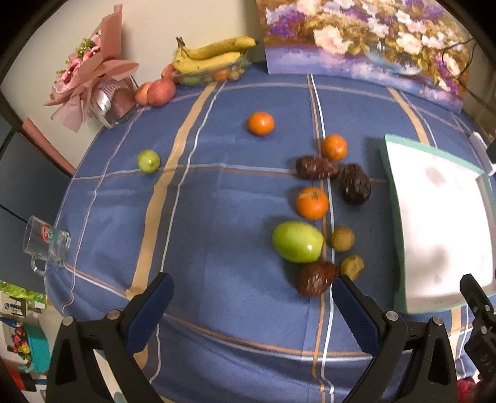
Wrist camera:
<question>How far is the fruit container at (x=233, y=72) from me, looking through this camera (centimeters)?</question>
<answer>approximately 34.1 cm</answer>
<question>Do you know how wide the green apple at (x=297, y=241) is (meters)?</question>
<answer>approximately 0.048 m</answer>
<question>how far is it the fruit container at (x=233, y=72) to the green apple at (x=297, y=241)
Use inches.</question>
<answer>approximately 15.9 in</answer>
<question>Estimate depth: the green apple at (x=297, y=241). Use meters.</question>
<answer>approximately 0.167 m</answer>
